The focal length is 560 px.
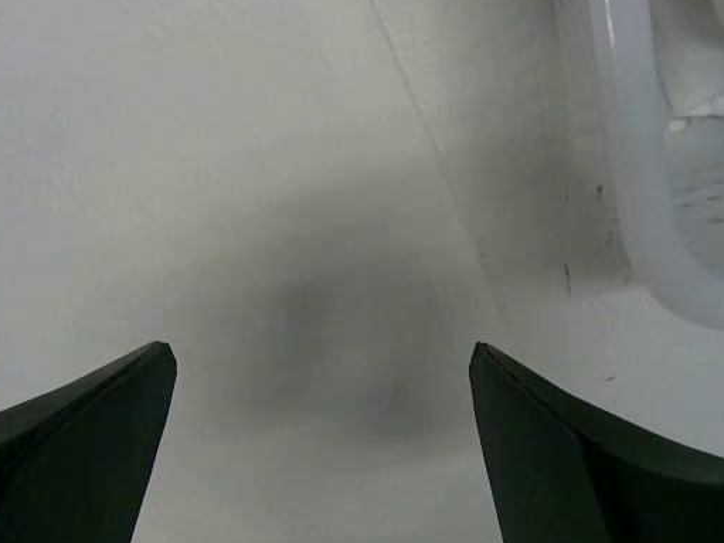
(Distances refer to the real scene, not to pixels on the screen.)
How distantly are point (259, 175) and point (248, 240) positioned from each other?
2.7 centimetres

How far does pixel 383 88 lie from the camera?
0.749 ft

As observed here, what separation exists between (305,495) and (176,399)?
0.08 metres

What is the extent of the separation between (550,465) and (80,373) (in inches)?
8.26

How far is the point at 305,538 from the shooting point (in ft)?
0.86

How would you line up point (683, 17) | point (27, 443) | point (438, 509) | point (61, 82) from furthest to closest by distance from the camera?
1. point (438, 509)
2. point (61, 82)
3. point (683, 17)
4. point (27, 443)

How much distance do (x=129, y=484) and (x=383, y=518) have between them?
17.9 centimetres

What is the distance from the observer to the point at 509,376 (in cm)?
11.7

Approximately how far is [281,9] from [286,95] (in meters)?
0.03

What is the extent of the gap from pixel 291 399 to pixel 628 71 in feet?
0.60

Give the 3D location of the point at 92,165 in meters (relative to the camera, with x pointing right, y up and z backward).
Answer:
(-0.108, 0.042, -0.219)

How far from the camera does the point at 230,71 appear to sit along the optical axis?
0.22 meters

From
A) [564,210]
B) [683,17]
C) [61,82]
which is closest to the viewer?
[683,17]

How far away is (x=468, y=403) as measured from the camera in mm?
260

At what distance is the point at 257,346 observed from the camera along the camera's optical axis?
0.795 ft

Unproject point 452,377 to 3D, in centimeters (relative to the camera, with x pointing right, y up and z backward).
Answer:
(4.2, -4.9, -25.7)

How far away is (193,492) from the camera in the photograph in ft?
0.83

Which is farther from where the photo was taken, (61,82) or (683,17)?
(61,82)

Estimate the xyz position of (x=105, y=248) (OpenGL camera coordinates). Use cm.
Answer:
(-10.6, 0.9, -22.6)

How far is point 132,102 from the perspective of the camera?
8.54 inches

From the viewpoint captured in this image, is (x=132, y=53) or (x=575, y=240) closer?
(x=132, y=53)

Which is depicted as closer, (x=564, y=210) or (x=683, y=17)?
(x=683, y=17)

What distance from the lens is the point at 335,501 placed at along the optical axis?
262 millimetres
